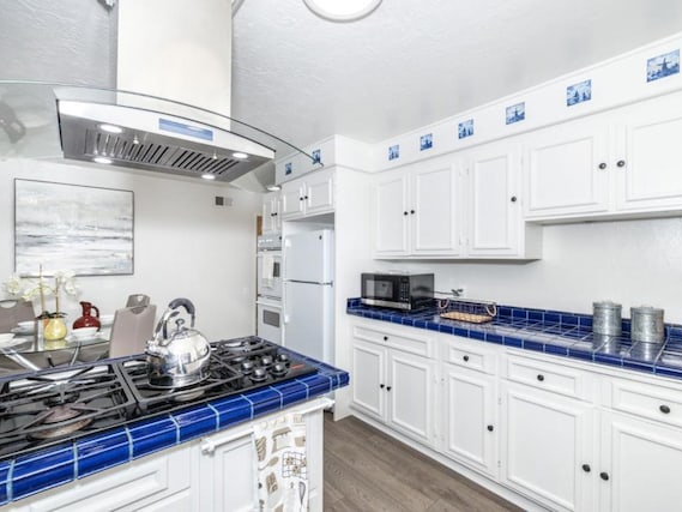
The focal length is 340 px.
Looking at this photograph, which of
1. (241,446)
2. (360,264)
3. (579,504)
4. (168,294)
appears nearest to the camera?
(241,446)

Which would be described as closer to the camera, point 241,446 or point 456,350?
point 241,446

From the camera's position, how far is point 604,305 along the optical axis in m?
1.86

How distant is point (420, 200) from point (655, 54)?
1.48 m

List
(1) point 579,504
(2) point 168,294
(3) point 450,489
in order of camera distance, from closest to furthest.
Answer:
(1) point 579,504 < (3) point 450,489 < (2) point 168,294

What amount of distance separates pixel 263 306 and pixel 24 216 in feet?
7.56

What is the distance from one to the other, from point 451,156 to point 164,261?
3.23 metres

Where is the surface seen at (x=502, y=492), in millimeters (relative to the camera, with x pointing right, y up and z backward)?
(921, -1343, -1917)

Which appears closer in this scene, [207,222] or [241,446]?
[241,446]

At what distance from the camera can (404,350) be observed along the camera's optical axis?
2.42 meters

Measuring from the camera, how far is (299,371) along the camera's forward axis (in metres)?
1.33

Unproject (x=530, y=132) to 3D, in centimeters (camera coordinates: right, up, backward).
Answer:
(116, 76, -207)

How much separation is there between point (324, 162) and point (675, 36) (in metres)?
2.21

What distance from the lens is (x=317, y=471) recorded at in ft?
4.34

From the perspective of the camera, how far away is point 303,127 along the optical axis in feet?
8.88

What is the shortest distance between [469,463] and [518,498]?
286mm

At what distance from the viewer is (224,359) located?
1.45m

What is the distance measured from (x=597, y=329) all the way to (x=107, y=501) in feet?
7.45

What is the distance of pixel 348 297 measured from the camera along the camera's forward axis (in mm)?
2910

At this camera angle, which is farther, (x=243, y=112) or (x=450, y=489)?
(x=243, y=112)

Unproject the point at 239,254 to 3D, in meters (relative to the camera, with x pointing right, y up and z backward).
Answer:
(-1.32, 0.02, -4.39)

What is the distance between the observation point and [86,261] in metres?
3.38

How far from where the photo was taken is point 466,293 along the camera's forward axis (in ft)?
8.92
